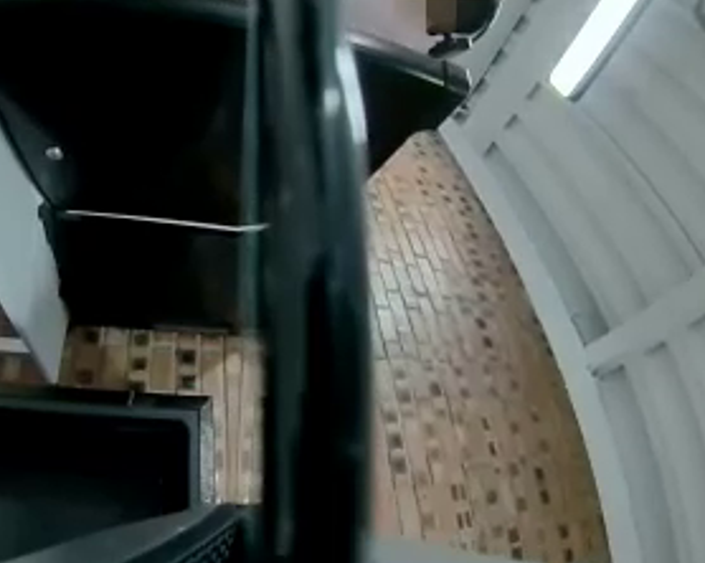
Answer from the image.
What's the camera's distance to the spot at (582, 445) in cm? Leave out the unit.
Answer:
135
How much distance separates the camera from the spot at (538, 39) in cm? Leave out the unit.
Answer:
232
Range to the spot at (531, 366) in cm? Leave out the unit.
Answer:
145
